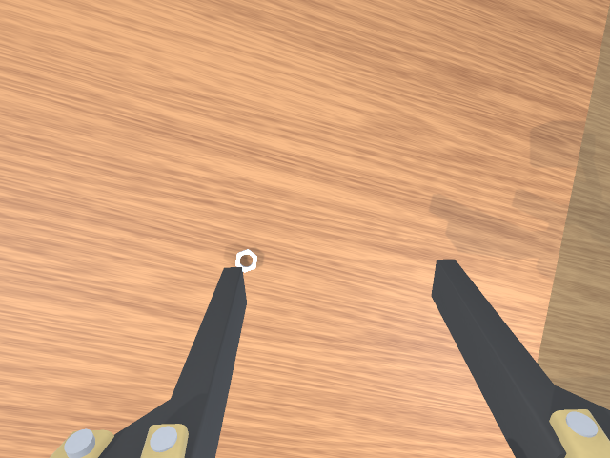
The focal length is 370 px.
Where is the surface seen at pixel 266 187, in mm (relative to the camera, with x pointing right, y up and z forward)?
(-38, 41, 360)

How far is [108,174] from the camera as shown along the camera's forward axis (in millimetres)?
335

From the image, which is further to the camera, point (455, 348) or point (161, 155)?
point (455, 348)

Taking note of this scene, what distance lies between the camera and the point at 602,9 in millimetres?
427

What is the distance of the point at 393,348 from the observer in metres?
0.38

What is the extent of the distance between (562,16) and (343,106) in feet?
0.93

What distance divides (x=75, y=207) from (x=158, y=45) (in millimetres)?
168

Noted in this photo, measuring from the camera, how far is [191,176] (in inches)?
13.69

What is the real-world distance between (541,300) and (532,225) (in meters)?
0.09

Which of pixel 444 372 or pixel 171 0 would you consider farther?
pixel 444 372

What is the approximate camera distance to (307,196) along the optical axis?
36.7cm

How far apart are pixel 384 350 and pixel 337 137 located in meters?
0.22

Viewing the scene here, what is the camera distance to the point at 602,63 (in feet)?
3.94

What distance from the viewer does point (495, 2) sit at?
0.40m

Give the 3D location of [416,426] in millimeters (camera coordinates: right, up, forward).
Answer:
(118, -208, 387)

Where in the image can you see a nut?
(246, 267)

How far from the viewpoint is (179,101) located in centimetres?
34.6
